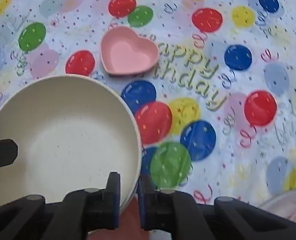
What's the distance to the balloon-print tablecloth at (276, 24) from the camera position? Measure in centimetres. A rough figure will do. Write numbers in words.
thirty-six centimetres
Tell which is farther away: the pale plate at (282, 199) or the small pink heart-shaped dish at (129, 51).
the small pink heart-shaped dish
Assess if the spot at (100, 20) is at a larger distance from the camera than the spot at (174, 172). (yes/no)
yes
depth from camera for the spot at (284, 145)
Measure in centimetres. A rough figure will do. Write numbers in words.
twenty-nine centimetres
Tell me how far it is between the pale plate at (282, 199) and the small pink heart-shaped dish at (129, 51). Measure in centimetres. A rough figure will do. Write numbers in words.
twenty-five centimetres
Next: the spot at (41, 150) or the spot at (249, 220), which is closer to the camera?
the spot at (249, 220)
Is the spot at (287, 38) or is the spot at (164, 183) the farther one from the camera?
the spot at (287, 38)
